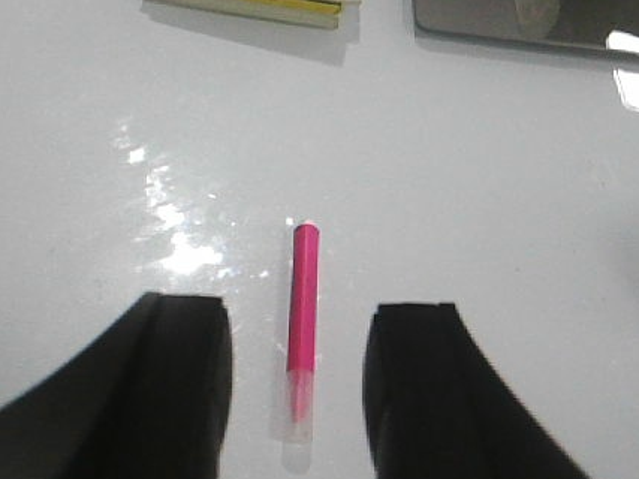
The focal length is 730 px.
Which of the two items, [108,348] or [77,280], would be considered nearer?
[108,348]

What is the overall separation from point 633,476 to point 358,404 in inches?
5.98

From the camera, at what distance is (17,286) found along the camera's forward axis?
41.4 centimetres

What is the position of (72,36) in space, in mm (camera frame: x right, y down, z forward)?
(-178, -146, 521)

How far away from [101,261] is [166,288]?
1.66 inches

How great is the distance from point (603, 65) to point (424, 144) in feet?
0.606

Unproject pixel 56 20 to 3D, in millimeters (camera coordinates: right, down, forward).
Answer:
(-193, -160, 527)

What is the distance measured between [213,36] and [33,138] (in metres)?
0.154

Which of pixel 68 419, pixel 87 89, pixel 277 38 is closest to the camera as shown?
pixel 68 419

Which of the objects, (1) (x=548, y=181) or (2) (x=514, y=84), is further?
(2) (x=514, y=84)

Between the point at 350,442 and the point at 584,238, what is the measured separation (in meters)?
0.213

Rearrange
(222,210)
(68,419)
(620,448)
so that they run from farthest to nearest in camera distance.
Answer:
1. (222,210)
2. (620,448)
3. (68,419)

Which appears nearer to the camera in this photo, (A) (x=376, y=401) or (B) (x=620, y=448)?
(A) (x=376, y=401)

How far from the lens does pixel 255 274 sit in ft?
1.445

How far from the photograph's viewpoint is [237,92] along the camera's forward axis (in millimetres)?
516

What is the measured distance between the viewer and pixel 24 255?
0.425 m

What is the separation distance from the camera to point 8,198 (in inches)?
17.43

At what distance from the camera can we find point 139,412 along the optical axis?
0.090 m

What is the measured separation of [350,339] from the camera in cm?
42.8

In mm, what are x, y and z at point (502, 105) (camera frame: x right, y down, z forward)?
(137, -100, 546)

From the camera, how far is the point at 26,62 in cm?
50.2

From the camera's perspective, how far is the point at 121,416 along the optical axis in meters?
0.089

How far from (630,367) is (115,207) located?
322 millimetres
